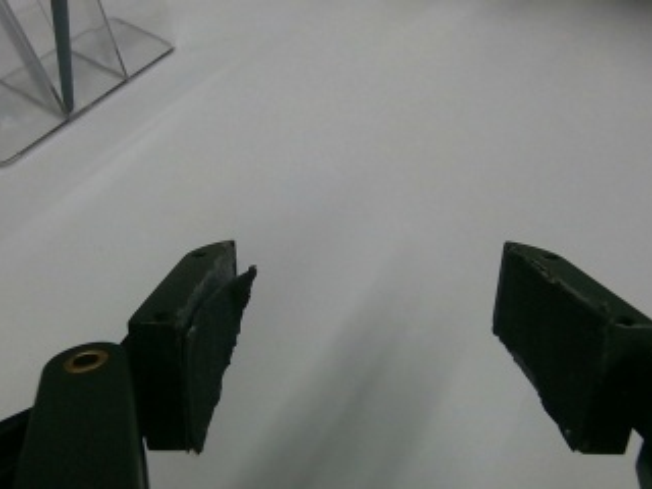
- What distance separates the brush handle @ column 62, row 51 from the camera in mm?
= 214
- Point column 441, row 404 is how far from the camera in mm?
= 167
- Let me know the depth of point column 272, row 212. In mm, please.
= 212
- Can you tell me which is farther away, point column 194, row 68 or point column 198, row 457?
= point column 194, row 68
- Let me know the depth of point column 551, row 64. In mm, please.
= 292
